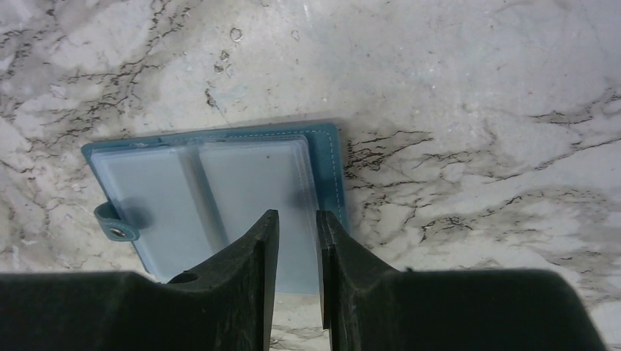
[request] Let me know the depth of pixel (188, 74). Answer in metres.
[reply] 0.160 m
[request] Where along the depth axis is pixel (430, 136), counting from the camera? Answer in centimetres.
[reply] 14.5 cm
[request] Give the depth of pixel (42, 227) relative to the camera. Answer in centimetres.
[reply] 24.8 cm
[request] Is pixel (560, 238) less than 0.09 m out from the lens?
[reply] nope
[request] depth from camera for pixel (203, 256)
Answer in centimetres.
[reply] 20.5 cm
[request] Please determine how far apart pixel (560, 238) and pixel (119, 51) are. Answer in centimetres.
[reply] 24.0 cm
